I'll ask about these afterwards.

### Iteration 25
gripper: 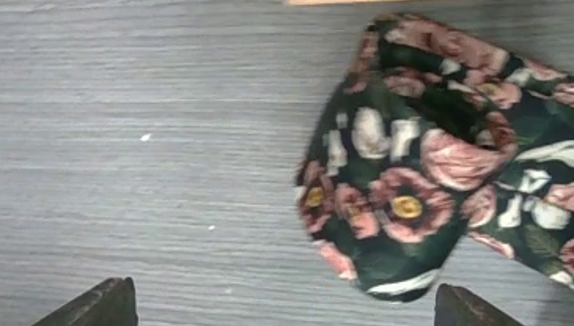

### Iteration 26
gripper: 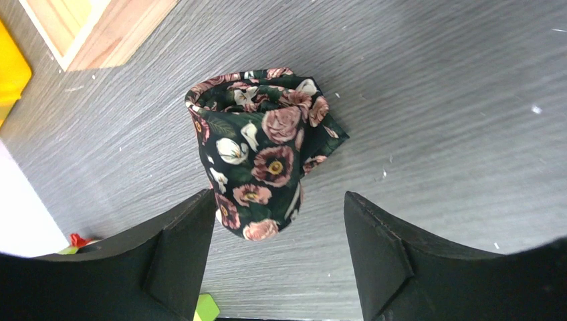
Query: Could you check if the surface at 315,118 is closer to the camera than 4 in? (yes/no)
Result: No
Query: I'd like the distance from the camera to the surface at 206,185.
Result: 10.1 in
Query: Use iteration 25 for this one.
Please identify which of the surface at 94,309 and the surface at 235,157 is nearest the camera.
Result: The surface at 94,309
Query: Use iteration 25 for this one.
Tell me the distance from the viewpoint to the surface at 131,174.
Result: 11.2 in
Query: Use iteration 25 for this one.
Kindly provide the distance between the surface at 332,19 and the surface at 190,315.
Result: 5.7 in
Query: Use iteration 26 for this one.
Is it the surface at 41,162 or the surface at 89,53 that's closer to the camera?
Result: The surface at 89,53
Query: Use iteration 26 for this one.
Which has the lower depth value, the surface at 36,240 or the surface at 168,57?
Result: The surface at 168,57
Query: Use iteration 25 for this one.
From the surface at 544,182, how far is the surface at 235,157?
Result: 4.6 in
